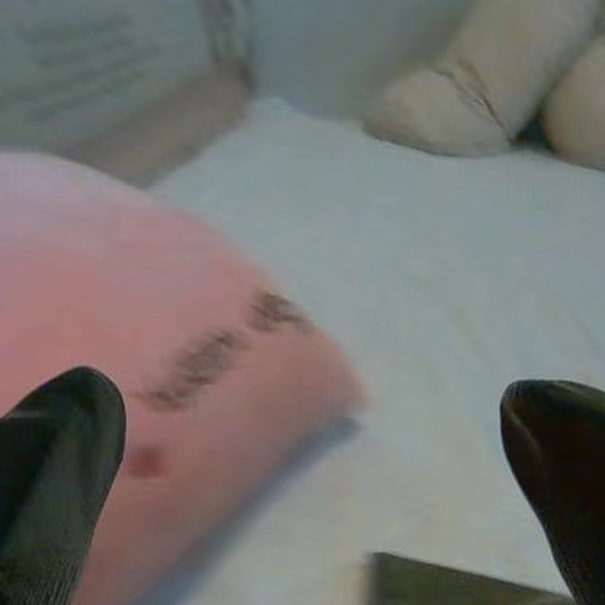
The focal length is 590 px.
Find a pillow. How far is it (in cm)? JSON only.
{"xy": [469, 105], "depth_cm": 87.3}
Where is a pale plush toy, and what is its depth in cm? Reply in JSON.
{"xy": [521, 58], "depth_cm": 85.4}
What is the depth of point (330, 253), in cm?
55.5
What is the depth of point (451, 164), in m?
0.828
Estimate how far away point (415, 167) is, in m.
0.809
